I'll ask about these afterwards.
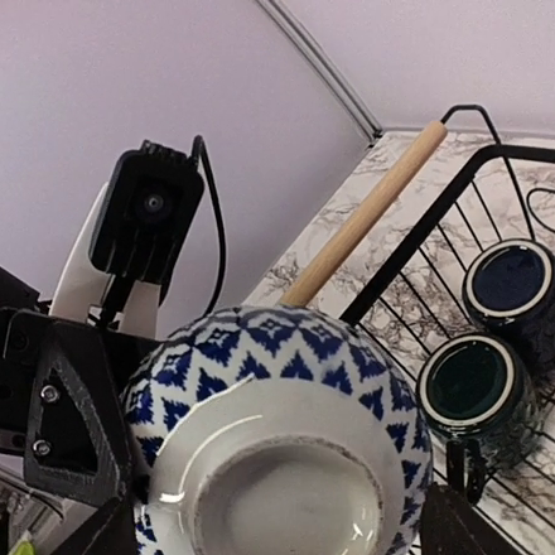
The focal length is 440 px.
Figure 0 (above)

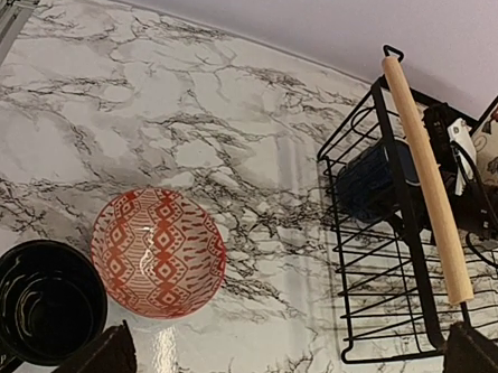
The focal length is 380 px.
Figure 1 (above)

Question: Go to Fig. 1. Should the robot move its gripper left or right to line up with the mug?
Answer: Left.

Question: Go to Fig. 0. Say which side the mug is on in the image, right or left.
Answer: Right.

